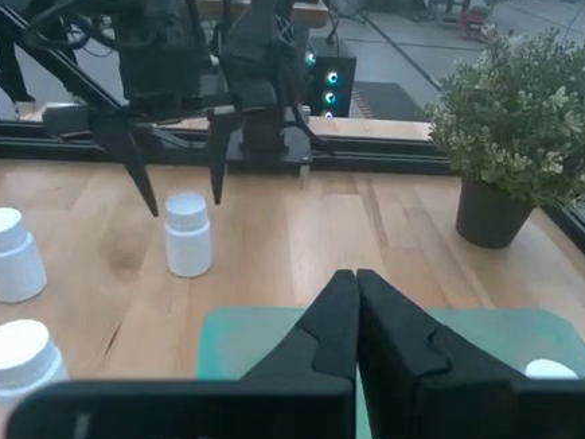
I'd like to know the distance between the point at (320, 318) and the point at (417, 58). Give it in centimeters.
443.2 cm
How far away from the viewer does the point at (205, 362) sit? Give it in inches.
10.4 in
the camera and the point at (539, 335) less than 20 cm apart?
No
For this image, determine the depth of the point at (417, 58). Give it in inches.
160.3 in
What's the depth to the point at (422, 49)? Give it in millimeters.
4290 mm
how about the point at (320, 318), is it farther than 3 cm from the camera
Yes
